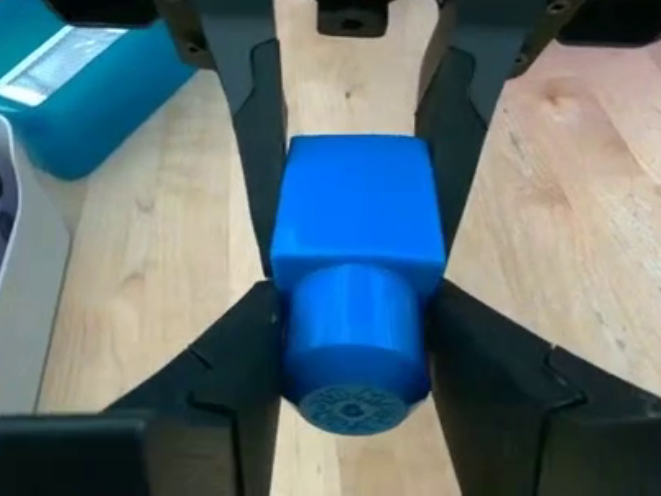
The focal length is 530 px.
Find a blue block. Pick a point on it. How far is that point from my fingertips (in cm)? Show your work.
Where the fingertips would meet: pixel (346, 298), depth ~ 11.0 cm
Blue block: pixel (355, 248), depth ~ 9.6 cm
Ahead = object depth - fingertip depth = 9.6 - 11.0 = -1.4 cm
Right of the fingertips ~ 0.0 cm
Down from the fingertips ~ -1.1 cm
Total distance = sqrt(ahead**2 + right**2 + down**2) = sqrt((-1.4)**2 + 0.0**2 + (-1.1)**2) = 1.8 cm
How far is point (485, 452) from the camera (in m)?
0.075
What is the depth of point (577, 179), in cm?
29.6
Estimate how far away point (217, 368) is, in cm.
6.8
